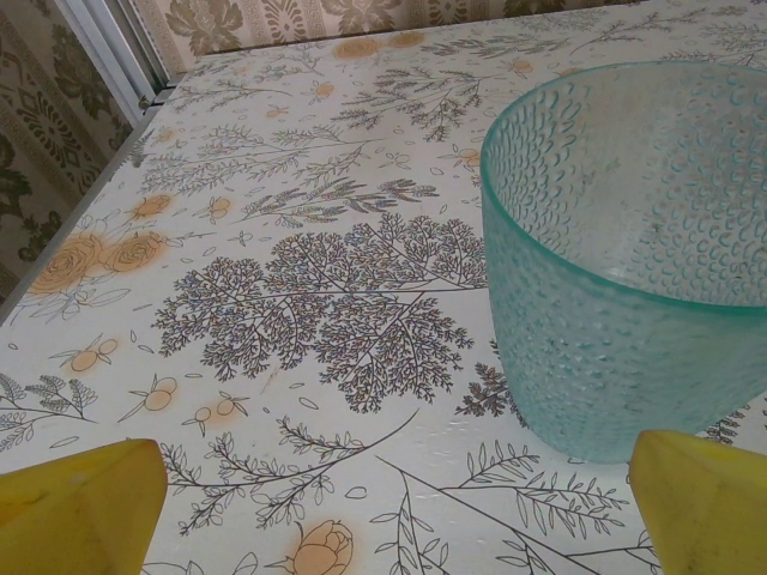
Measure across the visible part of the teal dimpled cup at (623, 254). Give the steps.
Physical size ≈ 10.6 cm
Edges: (623, 65), (623, 460)
Size in the image = 460 − 65 = 395 px
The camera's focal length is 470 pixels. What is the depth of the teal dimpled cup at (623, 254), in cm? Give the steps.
Depth = focal length × physical size ÷ size in the image = 470 × 10.6 ÷ 395 = 12.6 cm
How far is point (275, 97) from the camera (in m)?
0.339
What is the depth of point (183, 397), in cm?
18.6
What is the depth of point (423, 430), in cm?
16.3
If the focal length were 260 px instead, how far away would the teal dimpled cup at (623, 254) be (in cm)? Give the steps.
Depth = focal length × physical size ÷ size in the image = 260 × 10.6 ÷ 395 = 7.0 cm
